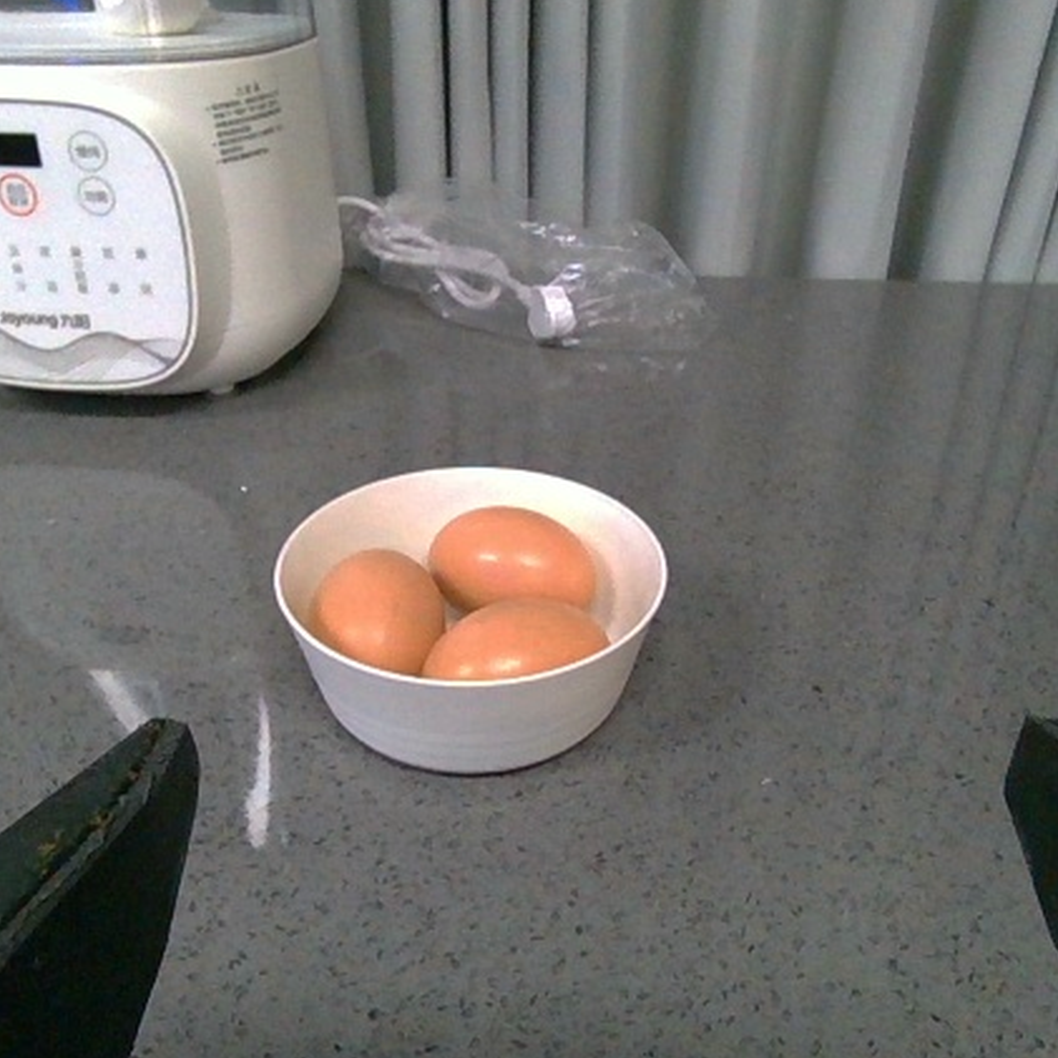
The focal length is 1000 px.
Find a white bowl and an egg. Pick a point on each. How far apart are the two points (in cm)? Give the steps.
White bowl: pixel (418, 722), depth ~ 27.0 cm
Egg: pixel (380, 604), depth ~ 29.2 cm
Difference in the image plane ~ 3.3 cm
Depth difference = 29.2 - 27.0 = 2.2 cm
Straight-line distance = sqrt(difference in the image plane**2 + depth difference**2) = sqrt(3.3**2 + 2.2**2) = 4.0 cm
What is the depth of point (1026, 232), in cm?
68.9
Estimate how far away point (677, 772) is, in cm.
29.1
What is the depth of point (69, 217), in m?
0.437
